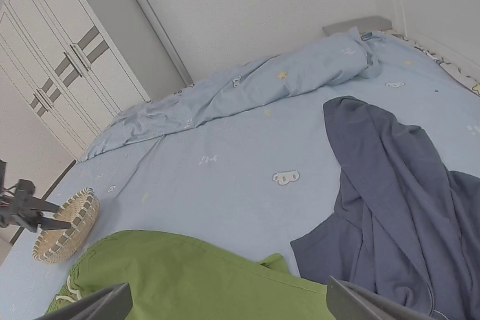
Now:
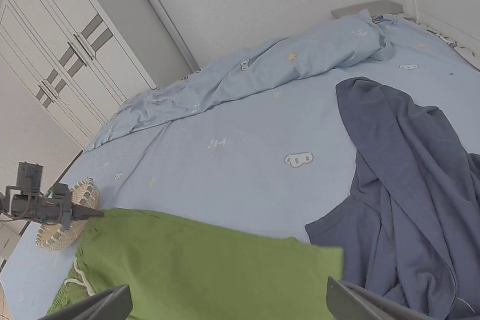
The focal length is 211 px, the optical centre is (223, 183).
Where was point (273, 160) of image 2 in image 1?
[261, 178]
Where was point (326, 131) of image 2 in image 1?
[313, 150]
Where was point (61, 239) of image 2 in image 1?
[60, 252]
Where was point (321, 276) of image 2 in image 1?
[306, 296]
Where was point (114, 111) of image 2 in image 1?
[108, 122]
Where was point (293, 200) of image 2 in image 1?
[279, 217]
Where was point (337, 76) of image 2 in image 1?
[325, 94]
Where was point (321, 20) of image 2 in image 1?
[312, 37]
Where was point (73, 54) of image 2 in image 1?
[68, 64]
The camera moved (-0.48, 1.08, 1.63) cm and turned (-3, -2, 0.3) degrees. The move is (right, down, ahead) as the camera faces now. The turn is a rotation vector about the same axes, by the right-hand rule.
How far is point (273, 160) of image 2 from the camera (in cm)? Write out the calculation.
Same point in image 1: (261, 178)
Lens distortion: small
Without the rotation = (261, 178) rotated by (3, 2, -0.3) degrees = (269, 167)
Disparity in y = 167 - 160 = 7 px, too small to triangulate
Estimated depth ~ 39.6 cm
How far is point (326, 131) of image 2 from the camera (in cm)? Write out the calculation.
Same point in image 1: (313, 150)
Lens distortion: too large to triangulate
Estimated depth ~ 38.1 cm
